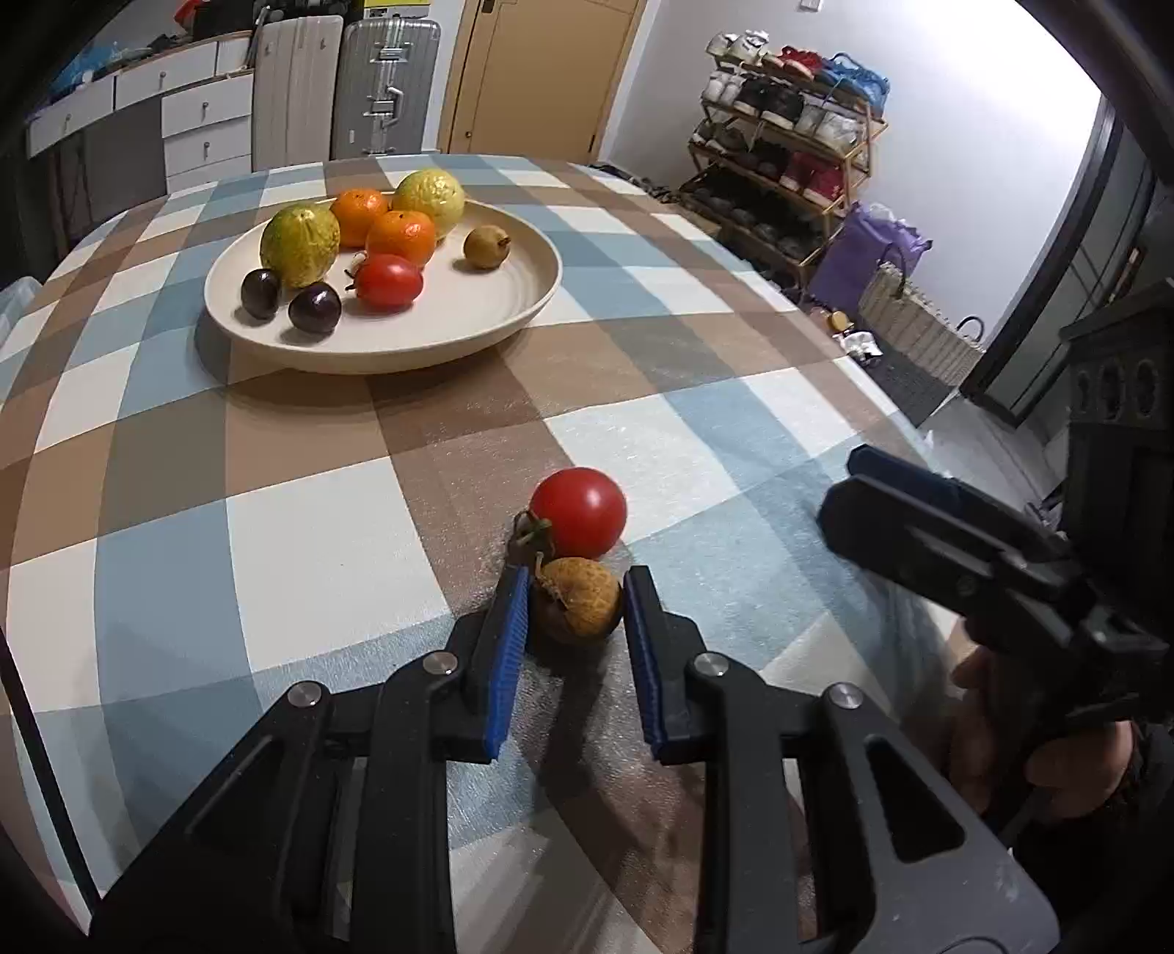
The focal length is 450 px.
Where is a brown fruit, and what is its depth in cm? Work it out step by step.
Location: (577, 591)
Opposite edges: (573, 644), (579, 557)
Size in pixels = √((579 - 573)² + (644 - 557)²) = 87 px
Physical size ≈ 2.4 cm
Depth = focal length × physical size / size in pixels = 450 × 2.4 / 87 = 12.4 cm
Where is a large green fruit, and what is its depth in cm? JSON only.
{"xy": [299, 240], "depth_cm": 17.2}
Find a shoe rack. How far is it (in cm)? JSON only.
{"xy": [858, 164], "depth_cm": 106.7}
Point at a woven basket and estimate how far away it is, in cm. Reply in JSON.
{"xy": [894, 310], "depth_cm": 80.5}
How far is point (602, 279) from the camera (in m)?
0.291
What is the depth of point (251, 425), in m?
0.147
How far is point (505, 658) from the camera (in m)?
0.083
